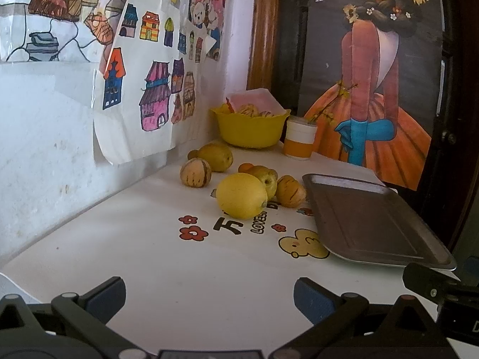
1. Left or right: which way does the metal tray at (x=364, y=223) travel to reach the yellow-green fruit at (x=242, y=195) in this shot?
left
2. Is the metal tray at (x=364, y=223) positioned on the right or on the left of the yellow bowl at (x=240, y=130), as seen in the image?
right
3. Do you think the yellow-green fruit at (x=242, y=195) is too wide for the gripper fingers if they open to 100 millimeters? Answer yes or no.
no
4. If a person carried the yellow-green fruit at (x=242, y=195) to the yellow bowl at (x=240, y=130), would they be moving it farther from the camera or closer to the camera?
farther
